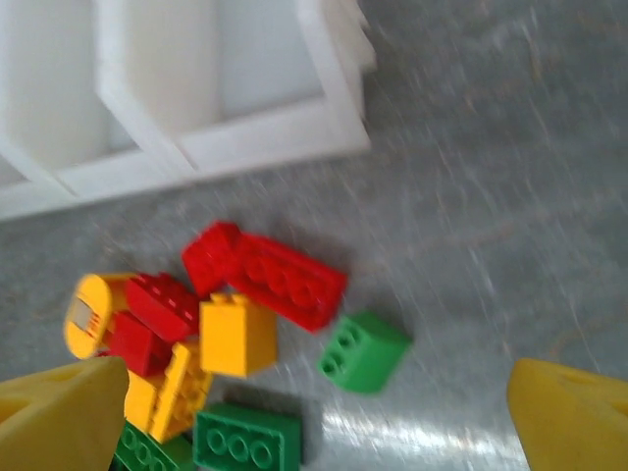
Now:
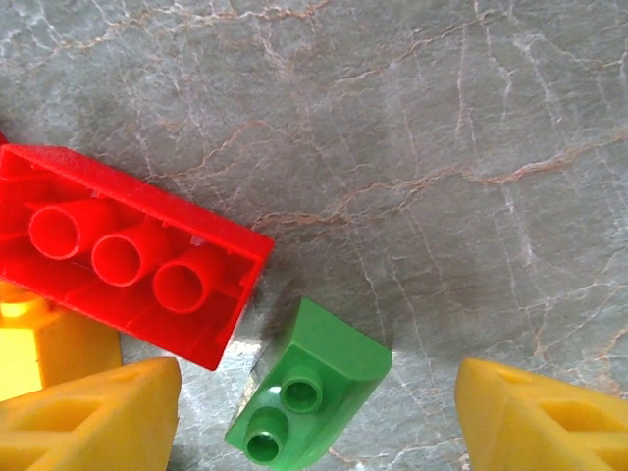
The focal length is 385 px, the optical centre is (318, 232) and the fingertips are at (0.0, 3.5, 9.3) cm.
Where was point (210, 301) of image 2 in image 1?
[314, 302]
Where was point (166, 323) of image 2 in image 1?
[295, 311]
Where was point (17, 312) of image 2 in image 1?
[240, 302]
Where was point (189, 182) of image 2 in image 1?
[312, 250]
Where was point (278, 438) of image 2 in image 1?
[336, 365]
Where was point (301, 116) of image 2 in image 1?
[362, 217]
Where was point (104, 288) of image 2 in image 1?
[272, 294]
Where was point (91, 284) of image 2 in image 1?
[267, 292]
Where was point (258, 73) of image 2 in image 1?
[343, 198]
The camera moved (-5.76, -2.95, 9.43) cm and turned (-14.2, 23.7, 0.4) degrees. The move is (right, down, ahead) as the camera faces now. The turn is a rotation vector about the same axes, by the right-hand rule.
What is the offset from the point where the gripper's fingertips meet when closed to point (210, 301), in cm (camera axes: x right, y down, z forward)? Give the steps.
Same point in image 1: (314, 302)
Lens distortion: small
Corrected for the turn = (314, 302) rotated by (14.2, -23.7, -0.4) degrees = (145, 207)
Disparity in y = 207 - 301 = -94 px
Pixels from centre = 207 - 232 = -25 px
Depth = (focal length * move down - pixels from centre * move ahead) / disparity = (385 * (-2.95) - (-25) * 9.43) / (-94) = (-1135.75 - (-235.75)) / (-94) = -900 / (-94) = 9.6 cm
Right of the camera = (x - centre x) * depth / focal length = (210 - 318) * 9.6 / 385 = -2.7 cm
Down from the camera = (y - centre y) * depth / focal length = (301 - 232) * 9.6 / 385 = 1.7 cm
From the fingertips = (right, down, depth) - fingertips = (-2.7, 1.7, 9.6) - (0.0, 3.5, 9.3) = (-2.7, -1.8, 0.3) cm
If I closed now, would that point be between the fingertips? maybe
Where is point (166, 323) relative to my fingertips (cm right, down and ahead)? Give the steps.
Same point in image 1: (295, 311)
Lens distortion: small
Corrected for the turn = (295, 311) rotated by (14.2, -23.7, -0.4) degrees = (123, 217)
Disparity in y = 217 - 323 = -106 px
Pixels from centre = 217 - 232 = -15 px
Depth = (focal length * move down - pixels from centre * move ahead) / disparity = (385 * (-2.95) - (-15) * 9.43) / (-106) = (-1135.75 - (-141.45)) / (-106) = -994.3 / (-106) = 9.4 cm
Right of the camera = (x - centre x) * depth / focal length = (166 - 318) * 9.4 / 385 = -3.7 cm
Down from the camera = (y - centre y) * depth / focal length = (323 - 232) * 9.4 / 385 = 2.2 cm
From the fingertips = (right, down, depth) - fingertips = (-3.7, 2.2, 9.4) - (0.0, 3.5, 9.3) = (-3.7, -1.3, 0.1) cm
If I closed now, would that point be between the fingertips? maybe
